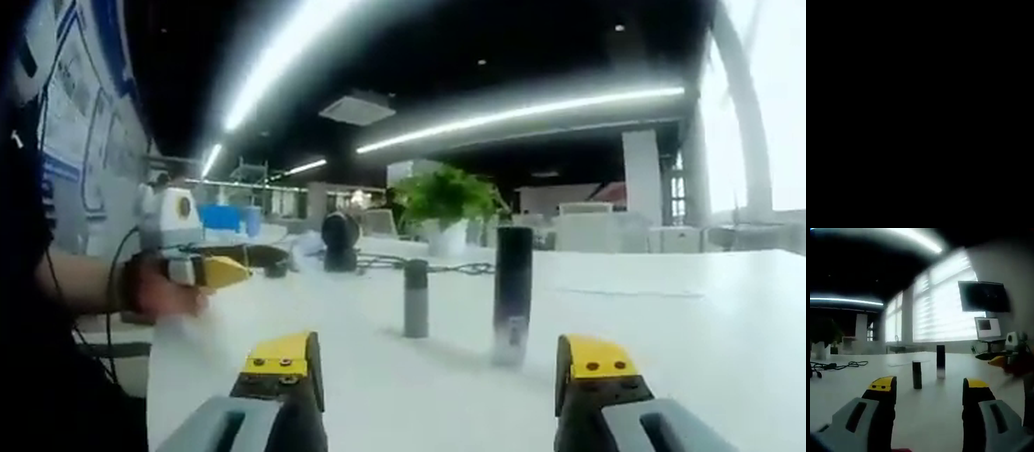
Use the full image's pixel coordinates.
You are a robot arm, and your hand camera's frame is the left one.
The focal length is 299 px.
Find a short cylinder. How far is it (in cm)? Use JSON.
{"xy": [416, 298], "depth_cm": 30.3}
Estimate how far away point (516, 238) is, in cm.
23.5
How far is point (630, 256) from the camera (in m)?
0.89
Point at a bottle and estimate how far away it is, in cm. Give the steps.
Position in the image: (514, 293)
Endpoints: (493, 295), (530, 297)
Size in pixels = sqrt((530 - 493)^2 + (297 - 295)^2) = 37 px
Physical size: about 3.1 cm
Depth = focal length * physical size / size in pixels = 299 * 3.1 / 37 = 25.1 cm
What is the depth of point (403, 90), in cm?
360.3
